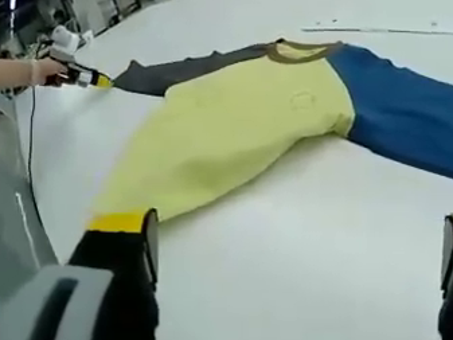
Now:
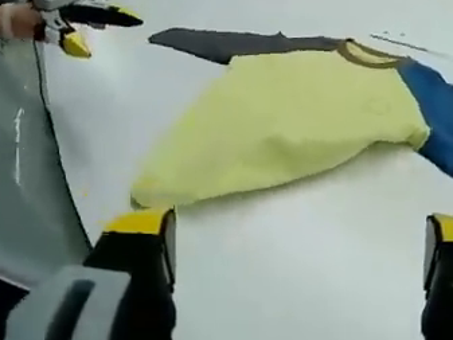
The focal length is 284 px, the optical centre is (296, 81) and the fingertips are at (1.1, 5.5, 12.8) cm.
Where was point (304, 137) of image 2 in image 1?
[230, 151]
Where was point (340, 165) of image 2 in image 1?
[265, 171]
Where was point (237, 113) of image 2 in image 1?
[170, 141]
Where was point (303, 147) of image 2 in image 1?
[229, 161]
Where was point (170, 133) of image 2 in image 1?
[115, 174]
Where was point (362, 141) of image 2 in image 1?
[286, 142]
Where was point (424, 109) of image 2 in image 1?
[352, 92]
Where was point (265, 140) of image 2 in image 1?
[189, 163]
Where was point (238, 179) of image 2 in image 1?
[171, 204]
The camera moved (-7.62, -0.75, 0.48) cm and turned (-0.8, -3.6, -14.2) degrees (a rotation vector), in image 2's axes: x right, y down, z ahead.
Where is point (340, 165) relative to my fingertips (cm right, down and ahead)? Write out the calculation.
In image 1: (265, 171)
Lens distortion: small
Without the rotation = (265, 171) rotated by (0.8, 3.6, 14.2) degrees = (263, 158)
Parallax in x = 263 - 340 = -77 px
Pixels from centre = 263 - 296 = -33 px
Depth = (focal length * move right - pixels from centre * move ahead) / parallax = (284 * (-7.62) - (-33) * 0.48) / (-77) = (-2164.08 - (-15.84)) / (-77) = -2148.24 / (-77) = 27.9 cm
Right of the camera ≈ 4.5 cm
Down from the camera ≈ 8.6 cm
Offset = (right, down, depth) - fingertips = (4.5, 8.6, 27.9) - (1.1, 5.5, 12.8) = (3.4, 3.1, 15.1) cm
Between the fingers? no
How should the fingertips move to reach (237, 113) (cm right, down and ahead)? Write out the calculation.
In image 1: (170, 141)
Lens distortion: too large to triangulate
Estimated depth ≈ 31.7 cm
Right of the camera ≈ -6.8 cm
Down from the camera ≈ 3.6 cm
Offset = (right, down, depth) - fingertips = (-6.8, 3.6, 31.7) - (1.1, 5.5, 12.8) = (-7.9, -1.9, 18.9) cm
Between the fingers? no
